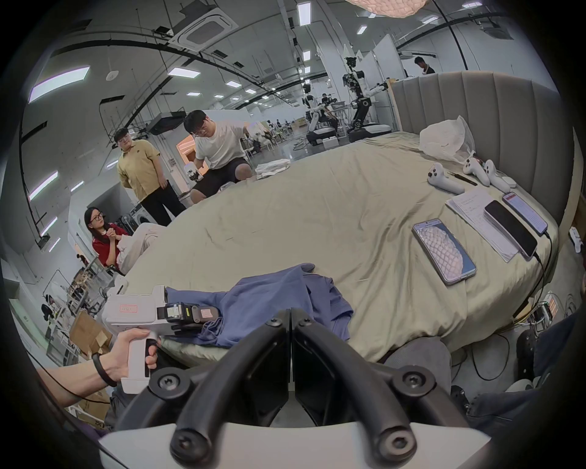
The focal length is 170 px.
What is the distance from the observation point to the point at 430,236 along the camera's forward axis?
0.27 metres

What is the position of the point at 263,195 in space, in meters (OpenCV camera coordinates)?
(-0.135, -0.176, 0.756)

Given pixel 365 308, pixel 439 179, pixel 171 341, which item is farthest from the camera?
pixel 439 179

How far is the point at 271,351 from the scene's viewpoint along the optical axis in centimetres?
6.7

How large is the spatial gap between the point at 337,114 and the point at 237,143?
326.4cm

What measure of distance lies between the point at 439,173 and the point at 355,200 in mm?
266

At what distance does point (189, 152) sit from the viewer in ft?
19.52

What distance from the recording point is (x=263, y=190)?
81.2 cm

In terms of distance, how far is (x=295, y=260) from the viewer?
0.36m

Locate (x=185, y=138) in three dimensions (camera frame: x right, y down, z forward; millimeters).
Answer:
(-4514, -4037, 5618)

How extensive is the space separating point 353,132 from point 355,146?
69.58 inches

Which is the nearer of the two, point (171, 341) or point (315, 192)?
point (171, 341)

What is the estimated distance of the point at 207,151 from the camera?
136.8 cm

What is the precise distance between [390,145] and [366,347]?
909 millimetres

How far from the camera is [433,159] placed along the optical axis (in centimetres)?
47.4

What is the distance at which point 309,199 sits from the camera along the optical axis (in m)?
0.56

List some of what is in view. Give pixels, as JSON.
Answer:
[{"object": "shirt", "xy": [270, 296]}, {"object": "grey headboard", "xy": [475, 104]}]

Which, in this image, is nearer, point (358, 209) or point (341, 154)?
point (358, 209)
